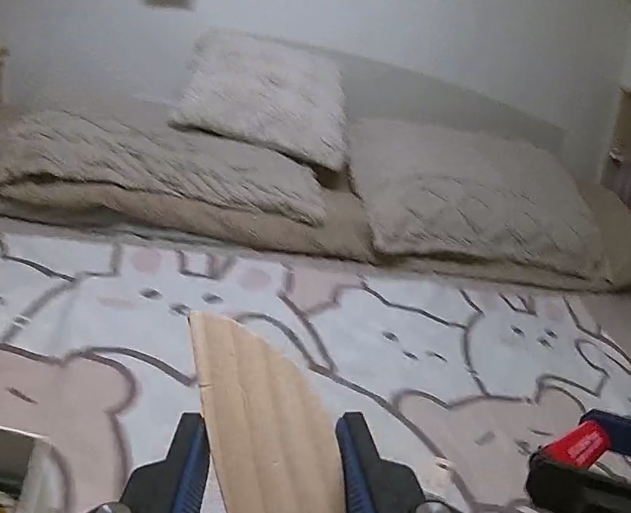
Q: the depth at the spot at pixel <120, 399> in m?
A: Roughly 0.418 meters.
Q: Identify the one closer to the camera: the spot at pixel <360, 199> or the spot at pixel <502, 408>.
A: The spot at pixel <502, 408>.
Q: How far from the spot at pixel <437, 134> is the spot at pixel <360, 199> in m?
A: Roughly 0.307 meters.
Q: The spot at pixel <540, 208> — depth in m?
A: Roughly 1.030 meters.
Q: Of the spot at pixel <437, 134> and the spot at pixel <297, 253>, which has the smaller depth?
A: The spot at pixel <297, 253>.
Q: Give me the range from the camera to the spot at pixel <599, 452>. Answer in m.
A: Roughly 0.169 meters.
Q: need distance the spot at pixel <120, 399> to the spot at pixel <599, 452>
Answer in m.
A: Roughly 0.415 meters.
